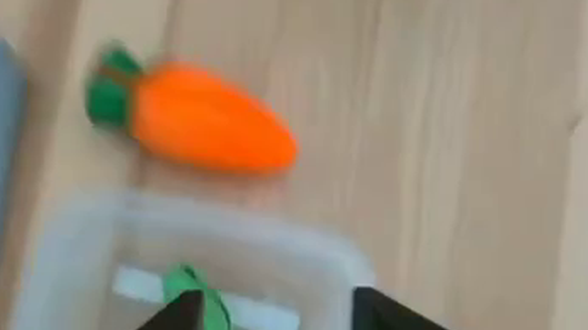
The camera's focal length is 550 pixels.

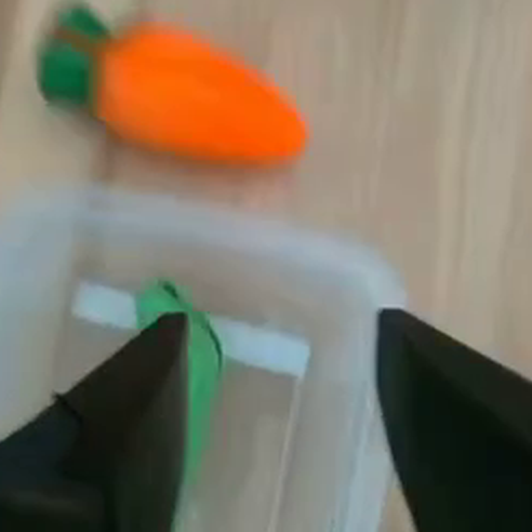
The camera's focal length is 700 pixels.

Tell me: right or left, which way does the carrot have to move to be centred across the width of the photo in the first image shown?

Right

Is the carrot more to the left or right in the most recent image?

Left

